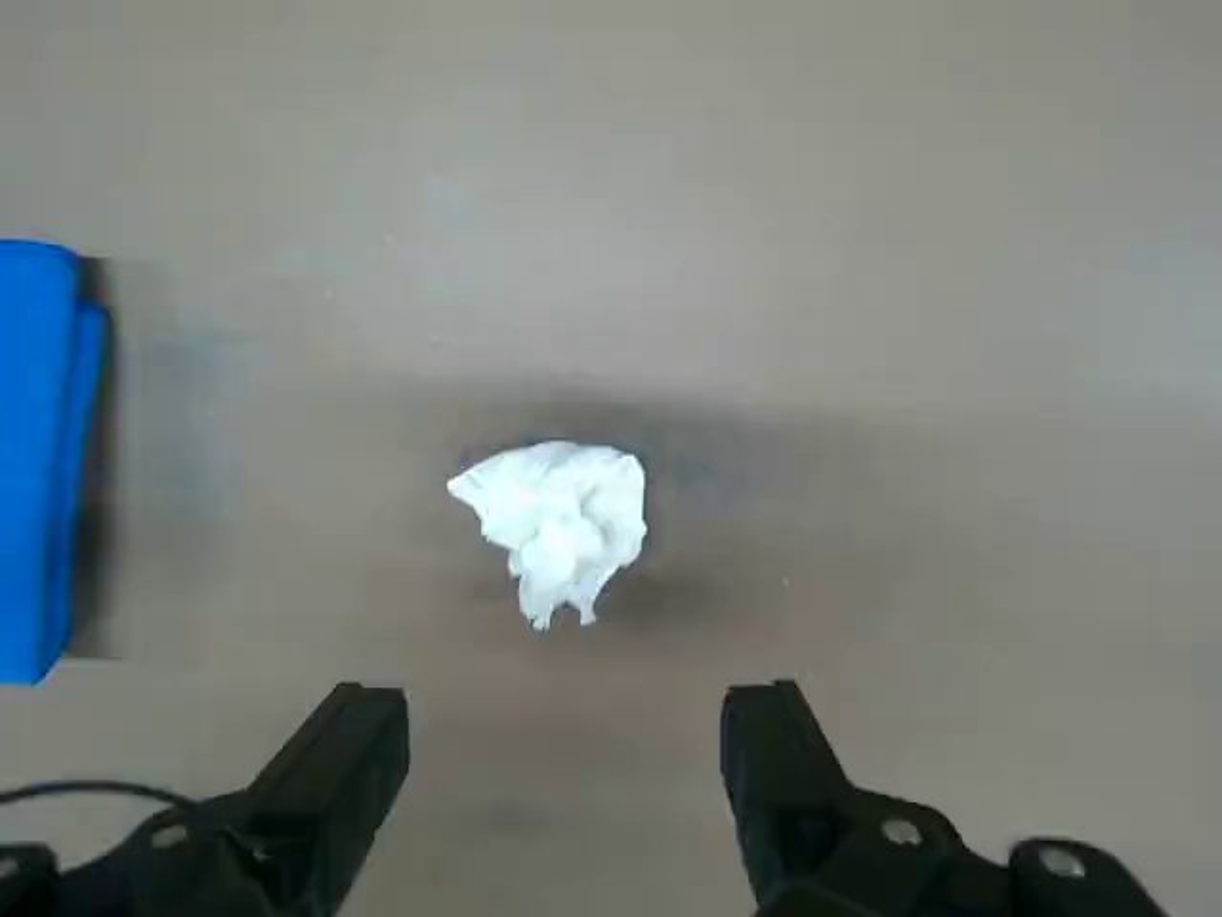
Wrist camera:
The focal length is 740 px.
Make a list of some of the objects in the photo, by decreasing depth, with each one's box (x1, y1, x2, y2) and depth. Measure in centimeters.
crumpled white tissue: [447, 441, 647, 630]; 30.6 cm
folded blue cloth: [0, 241, 107, 682]; 29.7 cm

